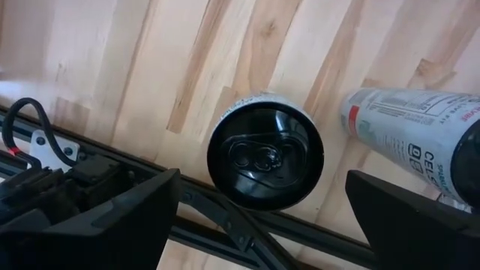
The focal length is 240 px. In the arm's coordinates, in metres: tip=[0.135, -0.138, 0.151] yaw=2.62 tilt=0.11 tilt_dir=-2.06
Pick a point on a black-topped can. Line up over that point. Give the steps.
Black-topped can: pixel (265, 153)
Where the gripper would land: (263, 174)
Offset right in the picture ~ 0.001 m
Offset up in the picture ~ 0.010 m
Picture right, in the arm's axes = (cos(yaw), sin(yaw)) = (cos(2.62), sin(2.62)) = (-0.867, 0.498)
Picture up, in the arm's axes = (-sin(yaw), cos(yaw)) = (-0.498, -0.867)
Move = offset right * picture right + offset up * picture up = 0.001 * (-0.867, 0.498) + 0.010 * (-0.498, -0.867) = (-0.006, -0.008) m
Target = tip + move = (0.135, -0.138) + (-0.006, -0.008) = (0.129, -0.146) m
Length of the move = sqrt((-0.006)**2 + (-0.008)**2) = 0.010 m
Lined up before the move (within 0.02 m)? 0.010 < 0.02, so yes
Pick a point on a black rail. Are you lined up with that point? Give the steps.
Black rail: pixel (247, 224)
Where the gripper would land: (263, 174)
Offset right in the picture ~ -0.006 m
Offset up in the picture ~ -0.097 m
Picture right, in the arm's axes = (cos(yaw), sin(yaw)) = (cos(2.62), sin(2.62)) = (-0.867, 0.498)
Picture up, in the arm's axes = (-sin(yaw), cos(yaw)) = (-0.498, -0.867)
Move = offset right * picture right + offset up * picture up = -0.006 * (-0.867, 0.498) + (-0.097) * (-0.498, -0.867) = (0.054, 0.081) m
Target = tip + move = (0.135, -0.138) + (0.054, 0.081) = (0.189, -0.057) m
Length of the move = sqrt(0.054**2 + 0.081**2) = 0.097 m
Lined up (within 0.02 m)? 0.097 >= 0.02, so no
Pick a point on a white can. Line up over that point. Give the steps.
White can: pixel (420, 139)
Where the gripper would land: (263, 174)
Offset right in the picture ~ 0.088 m
Offset up in the picture ~ 0.012 m
Picture right, in the arm's axes = (cos(yaw), sin(yaw)) = (cos(2.62), sin(2.62)) = (-0.867, 0.498)
Picture up, in the arm's axes = (-sin(yaw), cos(yaw)) = (-0.498, -0.867)
Move = offset right * picture right + offset up * picture up = 0.088 * (-0.867, 0.498) + 0.012 * (-0.498, -0.867) = (-0.082, 0.033) m
Target = tip + move = (0.135, -0.138) + (-0.082, 0.033) = (0.053, -0.105) m
Length of the move = sqrt((-0.082)**2 + 0.033**2) = 0.088 m
Lined up before the move (within 0.02 m)? 0.088 >= 0.02, so no
